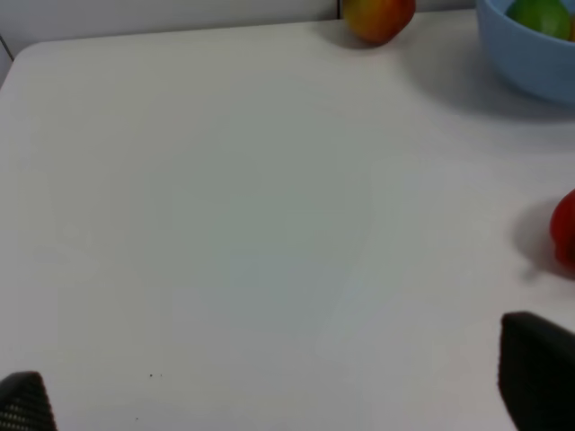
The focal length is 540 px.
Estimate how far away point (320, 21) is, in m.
0.628
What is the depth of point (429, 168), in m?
0.465
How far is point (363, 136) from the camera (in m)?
0.496
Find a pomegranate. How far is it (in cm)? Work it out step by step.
Position in the image: (377, 16)
Endpoints: (346, 22), (408, 22)
Apparent size = 408 - 346 = 62 px
Actual size: about 6.3 cm
Distance from the camera = focal length * actual size / apparent size = 540 * 6.3 / 62 = 54.9 cm
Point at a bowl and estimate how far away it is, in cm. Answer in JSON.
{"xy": [526, 54], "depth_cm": 46.2}
